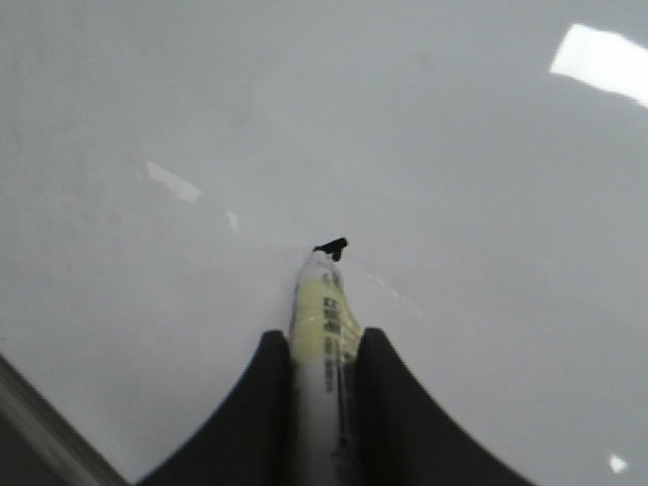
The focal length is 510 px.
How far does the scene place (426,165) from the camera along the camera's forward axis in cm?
18.3

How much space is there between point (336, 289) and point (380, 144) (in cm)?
5.8

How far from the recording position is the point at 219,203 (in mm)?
208

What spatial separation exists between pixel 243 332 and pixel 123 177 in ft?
0.284

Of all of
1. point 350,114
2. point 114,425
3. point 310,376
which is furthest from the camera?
point 114,425

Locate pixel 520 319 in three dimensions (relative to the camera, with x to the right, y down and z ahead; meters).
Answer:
(0.065, 0.025, 0.170)

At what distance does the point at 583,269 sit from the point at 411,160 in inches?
2.64

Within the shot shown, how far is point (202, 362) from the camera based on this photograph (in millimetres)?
205

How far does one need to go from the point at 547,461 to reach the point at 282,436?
4.56 inches

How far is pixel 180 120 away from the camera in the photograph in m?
0.216

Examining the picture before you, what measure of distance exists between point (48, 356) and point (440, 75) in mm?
201

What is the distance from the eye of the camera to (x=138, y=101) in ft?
0.733

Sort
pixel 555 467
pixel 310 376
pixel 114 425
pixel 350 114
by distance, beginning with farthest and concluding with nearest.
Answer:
1. pixel 114 425
2. pixel 350 114
3. pixel 555 467
4. pixel 310 376

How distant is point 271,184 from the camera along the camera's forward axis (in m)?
0.202

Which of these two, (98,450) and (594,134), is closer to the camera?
(594,134)

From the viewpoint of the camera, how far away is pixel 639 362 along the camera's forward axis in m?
0.159

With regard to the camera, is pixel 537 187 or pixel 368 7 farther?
pixel 368 7

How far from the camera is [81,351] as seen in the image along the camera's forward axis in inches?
8.82

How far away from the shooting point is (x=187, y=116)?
21.5 centimetres

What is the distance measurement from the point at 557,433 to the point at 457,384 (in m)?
0.033

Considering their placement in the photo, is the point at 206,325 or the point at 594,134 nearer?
the point at 594,134

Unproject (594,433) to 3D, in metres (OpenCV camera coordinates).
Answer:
(0.084, 0.059, 0.161)

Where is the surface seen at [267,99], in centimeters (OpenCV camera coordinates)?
(-2.2, -5.7, 20.5)
